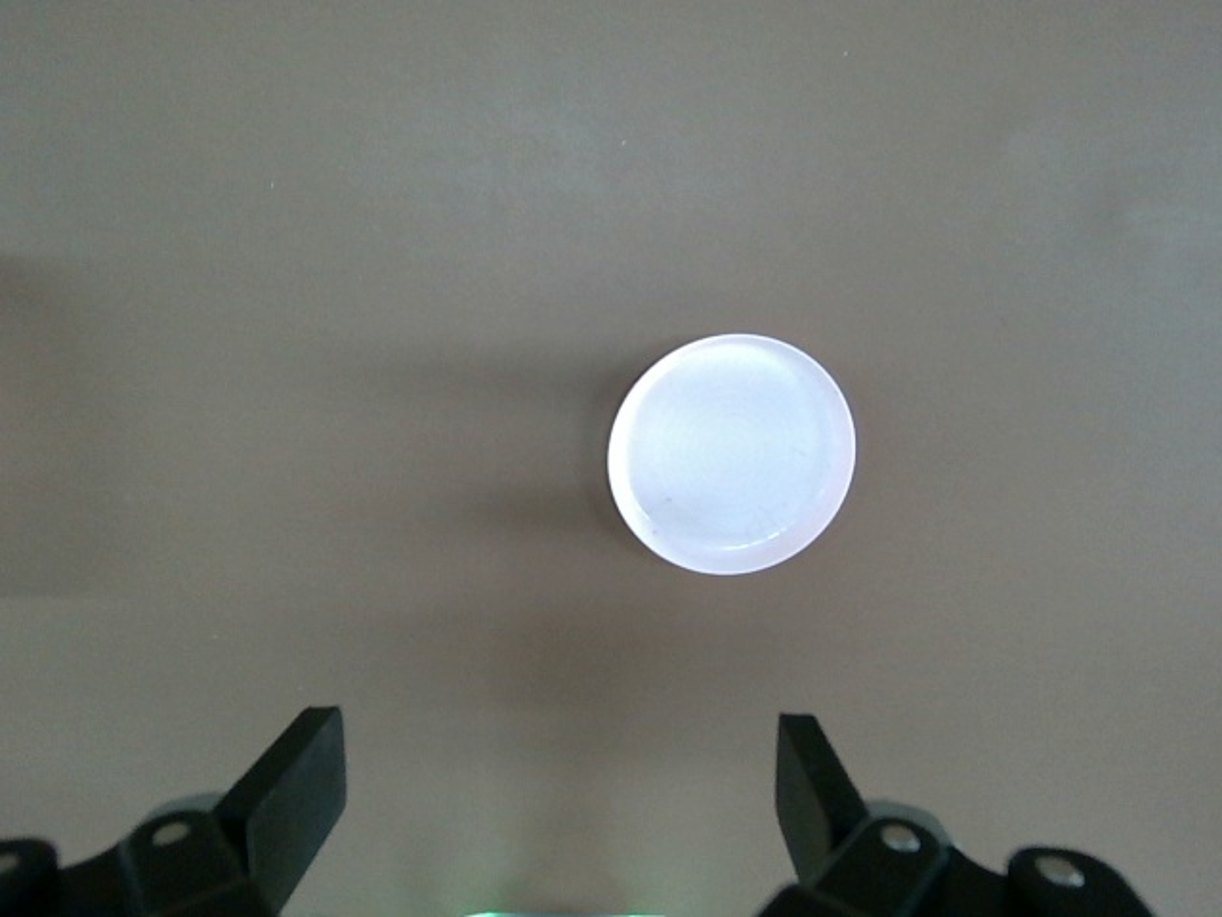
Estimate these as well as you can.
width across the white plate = 18.3 centimeters
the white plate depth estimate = 56.2 centimeters
